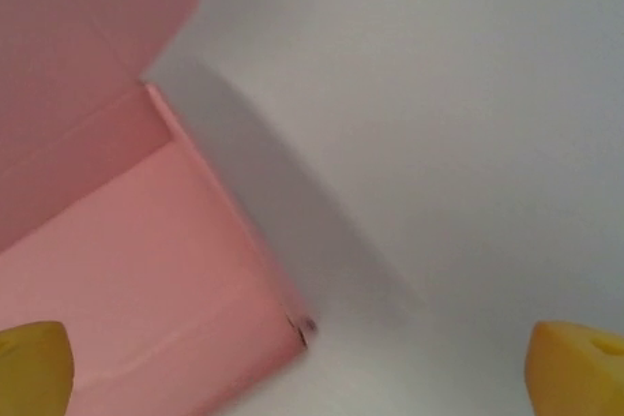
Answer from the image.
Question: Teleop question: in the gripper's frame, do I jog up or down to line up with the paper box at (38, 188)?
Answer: down

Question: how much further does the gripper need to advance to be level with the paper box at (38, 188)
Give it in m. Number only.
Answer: 0.106

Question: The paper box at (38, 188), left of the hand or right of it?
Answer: left

